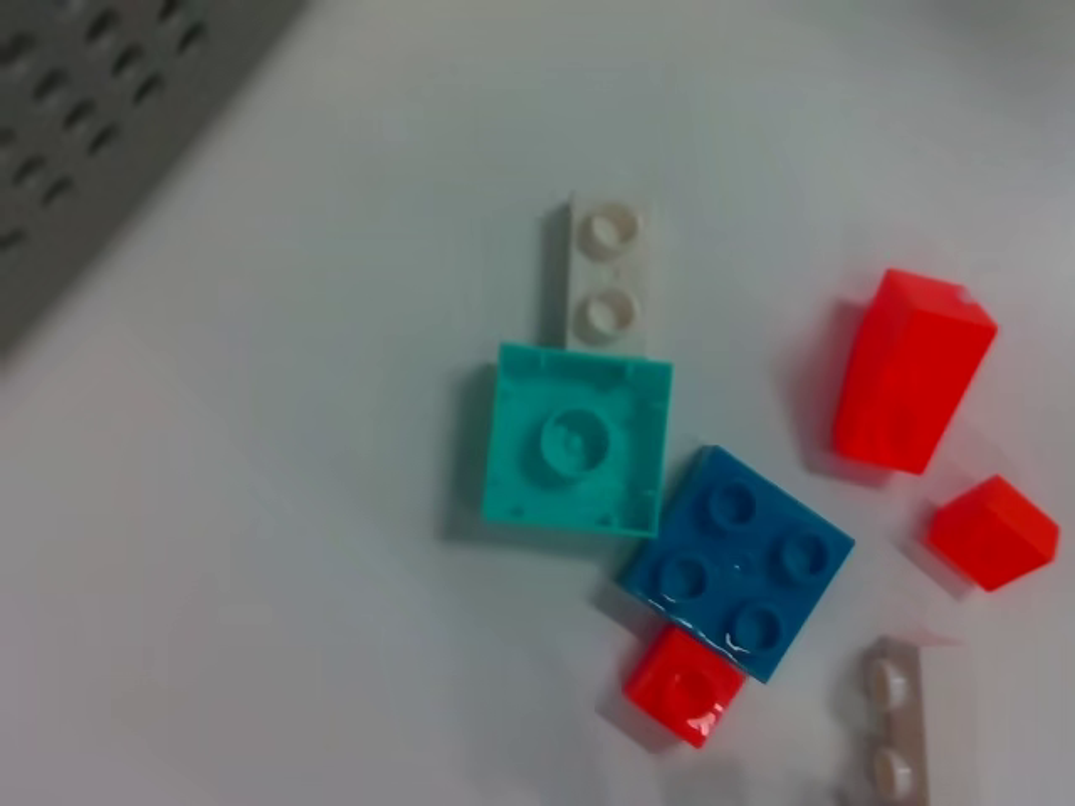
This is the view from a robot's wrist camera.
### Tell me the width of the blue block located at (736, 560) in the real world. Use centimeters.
3.2

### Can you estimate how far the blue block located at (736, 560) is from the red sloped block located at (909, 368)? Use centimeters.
4.6

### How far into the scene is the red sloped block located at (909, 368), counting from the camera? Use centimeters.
18.2

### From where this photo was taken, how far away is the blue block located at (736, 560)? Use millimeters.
186

